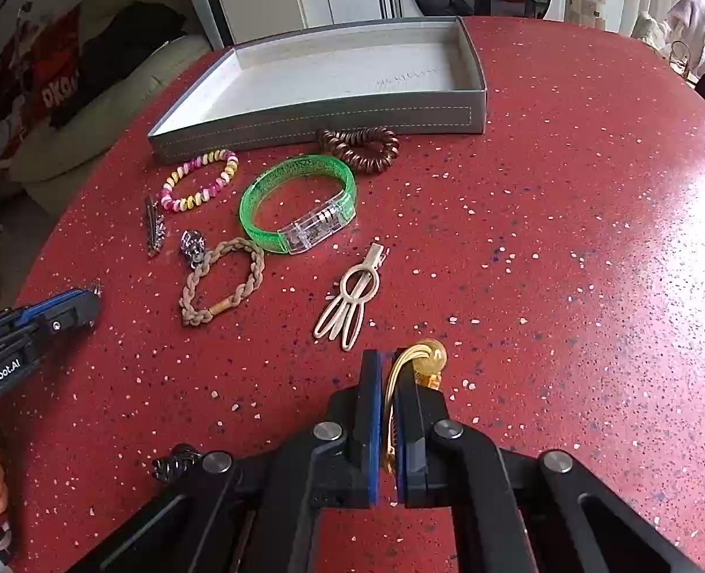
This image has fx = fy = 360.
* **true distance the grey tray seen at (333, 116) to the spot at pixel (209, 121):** 10 centimeters
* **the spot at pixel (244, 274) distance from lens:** 20 centimeters
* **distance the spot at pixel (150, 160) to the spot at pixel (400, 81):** 27 centimeters
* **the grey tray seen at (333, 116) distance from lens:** 24 centimeters
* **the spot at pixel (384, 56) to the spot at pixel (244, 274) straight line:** 29 centimeters
